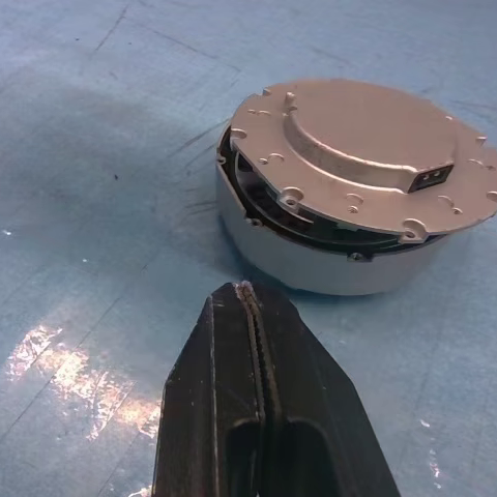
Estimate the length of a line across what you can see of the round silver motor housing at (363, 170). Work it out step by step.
Physical size ≈ 8.0 cm
Endpoints: (363, 83), (363, 294)
Size in pixels = 294 - 83 = 211 px
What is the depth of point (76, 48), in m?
0.27
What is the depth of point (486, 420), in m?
0.13
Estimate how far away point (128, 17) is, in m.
0.29
